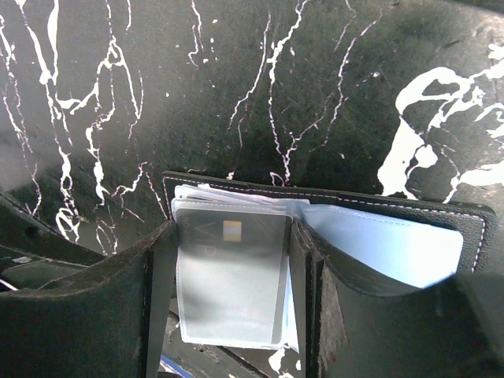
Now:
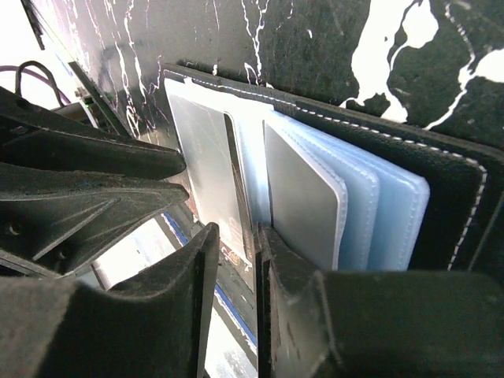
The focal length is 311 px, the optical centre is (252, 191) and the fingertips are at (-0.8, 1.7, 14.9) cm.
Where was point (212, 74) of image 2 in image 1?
[227, 179]
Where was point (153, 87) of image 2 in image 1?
[122, 190]
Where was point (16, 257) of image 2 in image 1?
out of view
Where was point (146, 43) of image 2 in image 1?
[123, 151]
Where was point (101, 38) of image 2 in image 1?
[27, 141]
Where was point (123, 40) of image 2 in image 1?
[77, 146]
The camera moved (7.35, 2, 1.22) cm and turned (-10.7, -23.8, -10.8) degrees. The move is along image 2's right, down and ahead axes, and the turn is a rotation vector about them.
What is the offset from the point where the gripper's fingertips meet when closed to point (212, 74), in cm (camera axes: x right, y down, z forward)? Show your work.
Match in image 1: (227, 179)
Lens distortion: small
Without the rotation = (227, 179) rotated by (10.7, 23.8, 10.8) degrees = (370, 125)
Disparity in x = 370 - 212 = 158 px
Pixels from centre = 370 - 252 = 118 px
Depth = (focal length · move right - pixels from centre · move ahead) / disparity = (311 · 7.35 - 118 · 1.22) / 158 = (2285.85 - 143.96) / 158 = 2141.89 / 158 = 13.6 cm
Right of the camera = (x - centre x) · depth / focal length = (212 - 252) · 13.6 / 311 = -1.7 cm
Down from the camera = (y - centre y) · depth / focal length = (74 - 191) · 13.6 / 311 = -5.1 cm
Offset = (right, down, depth) - fingertips = (-1.7, -5.1, 13.6) - (-0.8, 1.7, 14.9) = (-0.9, -6.8, -1.3) cm
Between the fingers? no
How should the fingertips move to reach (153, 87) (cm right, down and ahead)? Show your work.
Match in image 1: (122, 190)
Lens distortion: small
Without the rotation = (122, 190) rotated by (10.7, 23.8, 10.8) degrees = (264, 122)
Disparity in x = 264 - 153 = 111 px
Pixels from centre = 264 - 252 = 12 px
Depth = (focal length · move right - pixels from centre · move ahead) / disparity = (311 · 7.35 - 12 · 1.22) / 111 = (2285.85 - 14.64) / 111 = 2271.21 / 111 = 20.5 cm
Right of the camera = (x - centre x) · depth / focal length = (153 - 252) · 20.5 / 311 = -6.5 cm
Down from the camera = (y - centre y) · depth / focal length = (87 - 191) · 20.5 / 311 = -6.9 cm
Offset = (right, down, depth) - fingertips = (-6.5, -6.9, 20.5) - (-0.8, 1.7, 14.9) = (-5.7, -8.6, 5.6) cm
Between the fingers? no
